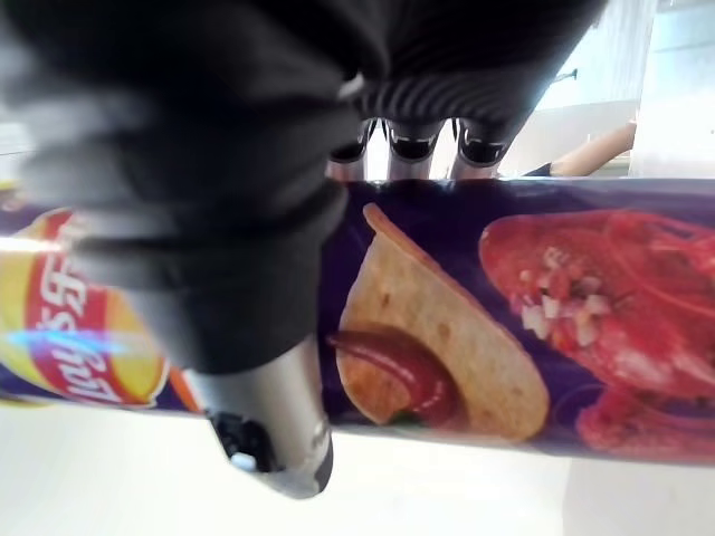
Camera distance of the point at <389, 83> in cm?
6.1 centimetres
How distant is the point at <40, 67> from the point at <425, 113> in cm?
6.2 centimetres
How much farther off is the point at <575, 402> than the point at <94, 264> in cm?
2.6 centimetres
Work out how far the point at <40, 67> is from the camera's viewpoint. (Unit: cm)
3.8 centimetres
